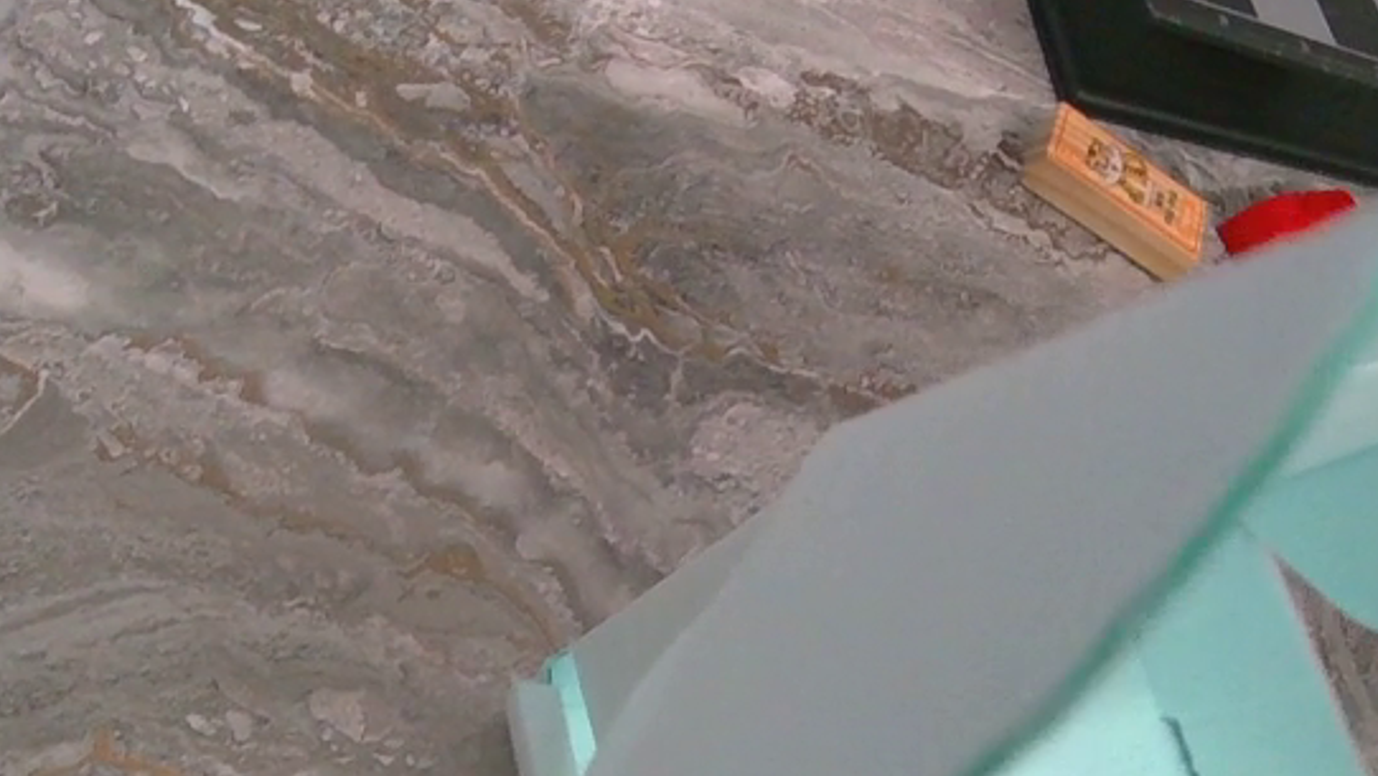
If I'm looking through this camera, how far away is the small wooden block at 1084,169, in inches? Around 11.9 inches.
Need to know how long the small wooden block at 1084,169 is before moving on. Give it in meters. Around 0.060 meters.
